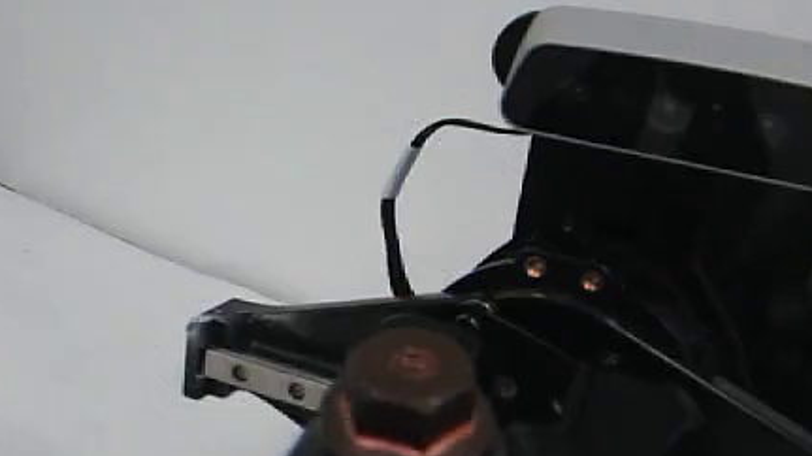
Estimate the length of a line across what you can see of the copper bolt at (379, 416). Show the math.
True size ≈ 1.8 cm
Opposite edges: (324, 437), (477, 381)
Apparent size = √((477 − 324)² + (437 − 381)²) = 163 px
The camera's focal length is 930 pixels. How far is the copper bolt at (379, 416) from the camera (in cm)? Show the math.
Depth = focal length × true size ÷ apparent size = 930 × 1.8 ÷ 163 = 10.3 cm
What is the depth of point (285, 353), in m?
0.214
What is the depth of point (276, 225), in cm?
69.9
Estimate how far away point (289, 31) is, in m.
0.636
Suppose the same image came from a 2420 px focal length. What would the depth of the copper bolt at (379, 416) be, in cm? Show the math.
Depth = focal length × true size ÷ apparent size = 2420 × 1.8 ÷ 163 = 26.7 cm
